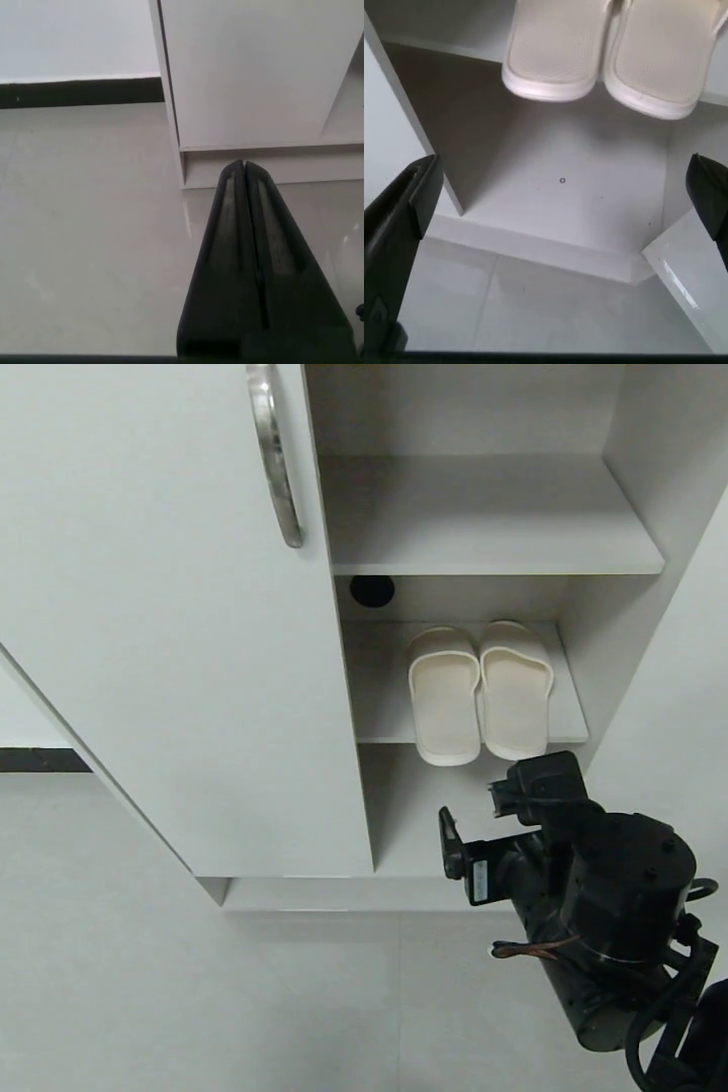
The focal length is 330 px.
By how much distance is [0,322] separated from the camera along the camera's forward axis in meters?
0.632

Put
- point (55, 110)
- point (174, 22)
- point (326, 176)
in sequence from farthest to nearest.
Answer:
point (55, 110) → point (326, 176) → point (174, 22)

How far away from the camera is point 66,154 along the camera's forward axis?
82.3 cm

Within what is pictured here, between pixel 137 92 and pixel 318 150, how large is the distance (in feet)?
1.545

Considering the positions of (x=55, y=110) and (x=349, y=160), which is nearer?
(x=349, y=160)

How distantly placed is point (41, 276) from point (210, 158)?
0.424 m

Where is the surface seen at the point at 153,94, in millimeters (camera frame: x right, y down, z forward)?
(-74, -225, 867)

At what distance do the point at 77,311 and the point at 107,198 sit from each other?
0.788ft

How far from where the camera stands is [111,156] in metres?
0.812

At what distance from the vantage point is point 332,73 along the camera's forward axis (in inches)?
18.94

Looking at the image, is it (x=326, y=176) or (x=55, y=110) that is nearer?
(x=326, y=176)

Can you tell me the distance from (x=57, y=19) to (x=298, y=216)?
663 millimetres

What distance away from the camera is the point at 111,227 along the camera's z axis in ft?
2.349

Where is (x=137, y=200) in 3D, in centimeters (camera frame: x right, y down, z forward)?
(-9.7, 4.2, 74.6)

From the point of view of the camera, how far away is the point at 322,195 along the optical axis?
0.723 m

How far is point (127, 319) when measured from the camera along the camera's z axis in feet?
2.023

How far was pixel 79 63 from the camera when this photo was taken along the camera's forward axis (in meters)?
0.808

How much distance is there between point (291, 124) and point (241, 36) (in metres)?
0.202

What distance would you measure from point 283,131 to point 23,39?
23.58 inches

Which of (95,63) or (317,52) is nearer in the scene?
(317,52)

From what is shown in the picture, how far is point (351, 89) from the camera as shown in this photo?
2.197ft

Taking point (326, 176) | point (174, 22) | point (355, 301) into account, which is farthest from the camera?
point (326, 176)

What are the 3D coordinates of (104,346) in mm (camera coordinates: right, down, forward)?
(-137, 292, 595)
